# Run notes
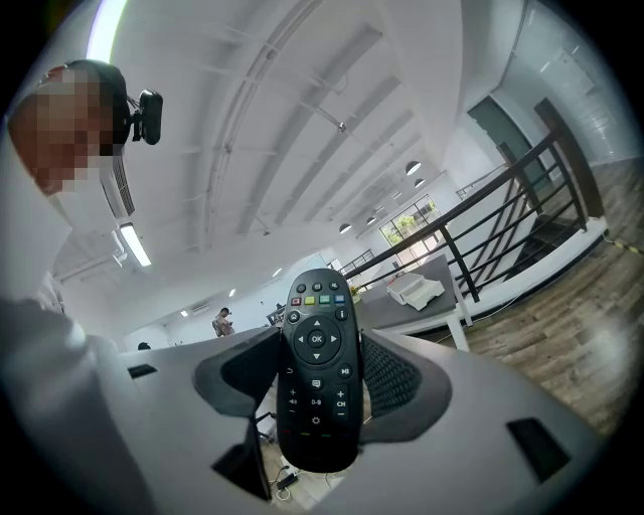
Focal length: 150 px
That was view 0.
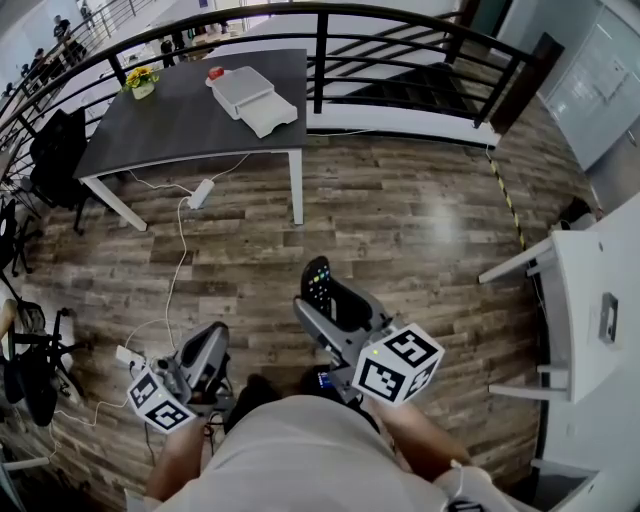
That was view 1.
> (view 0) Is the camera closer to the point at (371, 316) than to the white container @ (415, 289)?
no
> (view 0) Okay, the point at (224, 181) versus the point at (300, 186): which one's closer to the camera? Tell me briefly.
The point at (224, 181), it seems.
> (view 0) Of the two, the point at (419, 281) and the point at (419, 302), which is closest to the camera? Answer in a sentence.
The point at (419, 302) is the nearer one.
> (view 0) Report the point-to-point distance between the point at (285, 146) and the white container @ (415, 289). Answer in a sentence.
I'd say 3.25 metres.
